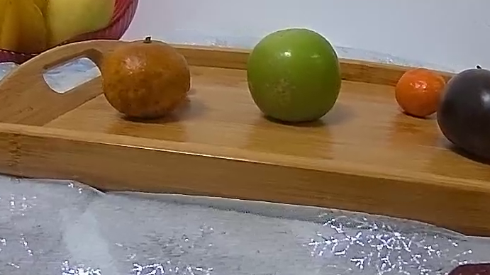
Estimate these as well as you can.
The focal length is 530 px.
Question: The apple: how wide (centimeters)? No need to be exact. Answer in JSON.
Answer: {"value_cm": 6}

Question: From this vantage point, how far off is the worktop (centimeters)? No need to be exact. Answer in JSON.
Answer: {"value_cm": 21}

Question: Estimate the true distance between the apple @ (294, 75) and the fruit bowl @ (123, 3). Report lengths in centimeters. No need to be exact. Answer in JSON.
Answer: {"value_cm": 34}

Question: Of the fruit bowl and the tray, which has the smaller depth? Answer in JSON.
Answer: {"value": "tray"}

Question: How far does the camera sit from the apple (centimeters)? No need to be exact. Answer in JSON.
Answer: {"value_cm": 30}

